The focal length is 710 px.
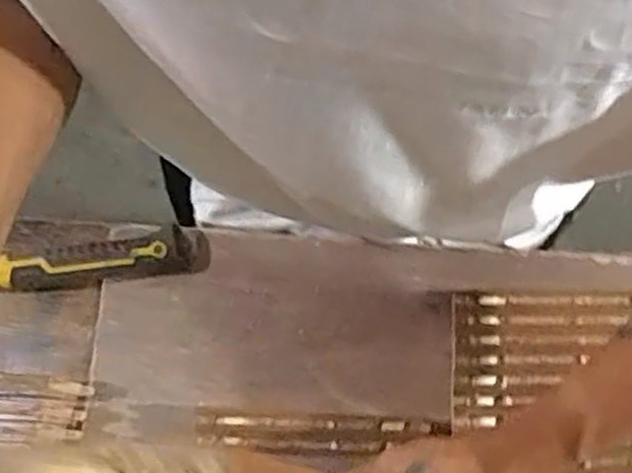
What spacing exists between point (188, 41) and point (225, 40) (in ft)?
0.060

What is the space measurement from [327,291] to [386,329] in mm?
57

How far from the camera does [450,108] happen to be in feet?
0.901

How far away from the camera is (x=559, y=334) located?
0.510 metres

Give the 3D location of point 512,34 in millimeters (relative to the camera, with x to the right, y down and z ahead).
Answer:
(62, -62, 227)

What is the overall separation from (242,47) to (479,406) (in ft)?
1.091

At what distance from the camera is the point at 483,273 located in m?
0.565

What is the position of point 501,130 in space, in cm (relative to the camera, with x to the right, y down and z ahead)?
(7.6, -4.2, 28.9)

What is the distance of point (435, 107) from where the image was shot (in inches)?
10.79

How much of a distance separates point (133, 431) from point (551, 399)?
1.053ft

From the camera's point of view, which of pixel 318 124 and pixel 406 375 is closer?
pixel 318 124

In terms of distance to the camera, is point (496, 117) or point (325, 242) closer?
point (496, 117)

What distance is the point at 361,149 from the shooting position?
317mm

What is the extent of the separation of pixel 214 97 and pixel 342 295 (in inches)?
11.50

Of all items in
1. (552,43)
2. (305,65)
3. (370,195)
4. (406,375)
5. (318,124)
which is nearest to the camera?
(552,43)

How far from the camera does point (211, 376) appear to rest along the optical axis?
1.859 feet

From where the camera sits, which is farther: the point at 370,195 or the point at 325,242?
the point at 325,242

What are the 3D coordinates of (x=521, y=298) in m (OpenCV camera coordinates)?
(0.157, 0.047, 0.524)

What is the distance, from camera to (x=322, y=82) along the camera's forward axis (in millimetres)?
276

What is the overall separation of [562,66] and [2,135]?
0.208 metres

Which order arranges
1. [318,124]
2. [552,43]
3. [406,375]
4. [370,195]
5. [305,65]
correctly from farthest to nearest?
[406,375] > [370,195] > [318,124] > [305,65] > [552,43]

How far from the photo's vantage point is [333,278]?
58.7 cm

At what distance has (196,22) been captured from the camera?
10.52 inches
